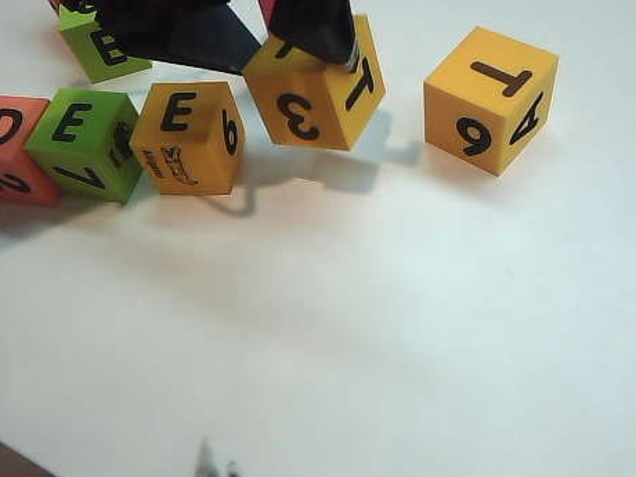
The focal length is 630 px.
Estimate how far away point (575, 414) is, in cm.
28.5
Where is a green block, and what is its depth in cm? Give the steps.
Position in the image: (79, 141)
Edges: (79, 194), (89, 91)
Span in pixels = sqrt((89 - 79)**2 + (194 - 91)**2) = 103 px
Real span ~ 6.6 cm
Distance = focal length * real span / span in pixels = 630 * 6.6 / 103 = 40.4 cm
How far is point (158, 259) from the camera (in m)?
0.381
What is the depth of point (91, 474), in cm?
31.8
